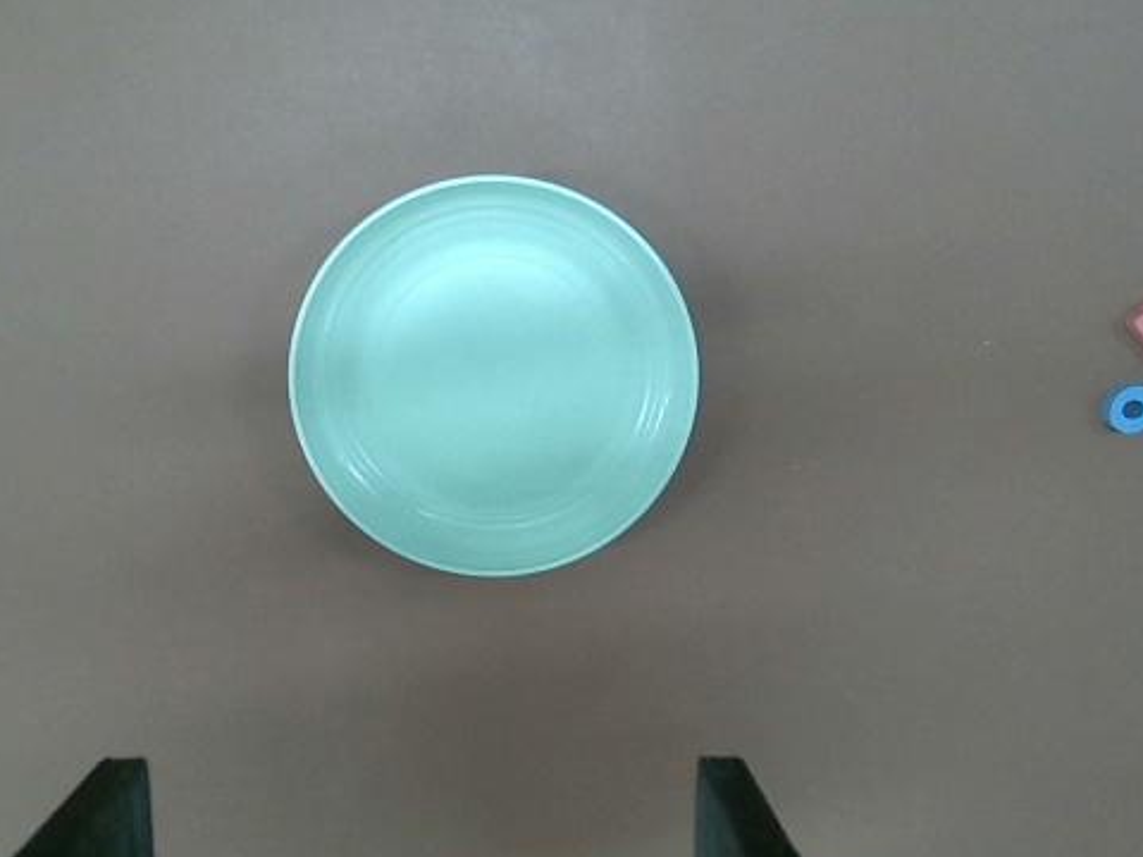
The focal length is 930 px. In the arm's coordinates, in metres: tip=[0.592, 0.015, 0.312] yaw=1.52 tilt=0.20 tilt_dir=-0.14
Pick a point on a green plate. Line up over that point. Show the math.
Green plate: pixel (495, 371)
Going straight down, the gripper lands at: (474, 372)
Error right in the picture: about 0.011 m
Error up in the picture: about 0.001 m
Picture right, in the arm's axes = (cos(yaw), sin(yaw)) = (cos(1.52), sin(1.52)) = (0.051, 0.999)
Picture up, in the arm's axes = (-sin(yaw), cos(yaw)) = (-0.999, 0.051)
Move = error right * picture right + error up * picture up = 0.011 * (0.051, 0.999) + 0.001 * (-0.999, 0.051) = (0.000, 0.011) m
Goal = tip + move = (0.592, 0.015) + (0.000, 0.011) = (0.592, 0.026) m
Length of the move = sqrt(0.000^2 + 0.011^2) = 0.011 m
Lined up before moving (within 0.02 m)? 0.011 < 0.02, so yes
